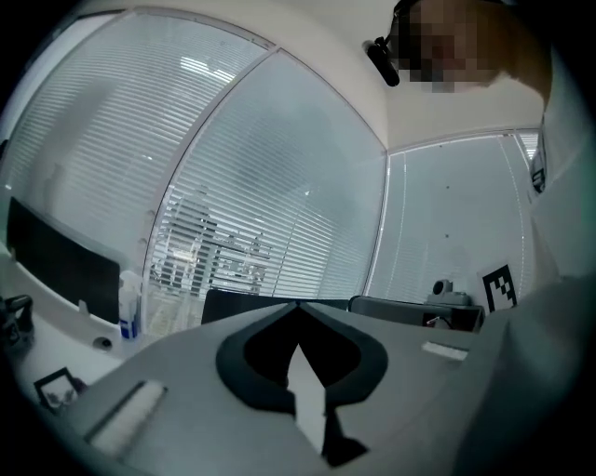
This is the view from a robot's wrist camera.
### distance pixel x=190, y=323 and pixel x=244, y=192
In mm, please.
536

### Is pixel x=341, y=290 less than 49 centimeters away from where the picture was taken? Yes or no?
no

